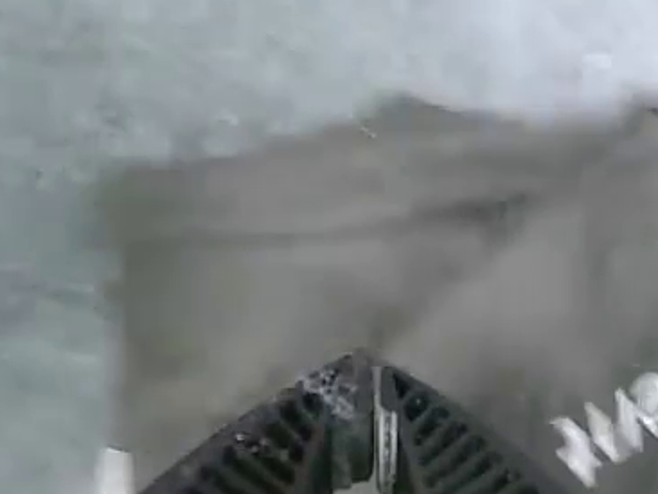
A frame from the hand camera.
the surface at 558,372 z-depth (cm) ... 21.2
camera range to the surface at 459,255 (cm) ... 21.2
the surface at 128,390 depth value (cm) ... 21.0
point-to-point distance the surface at 450,29–the surface at 160,221 (cm) ... 8.7
the surface at 160,221 camera depth (cm) ... 20.5
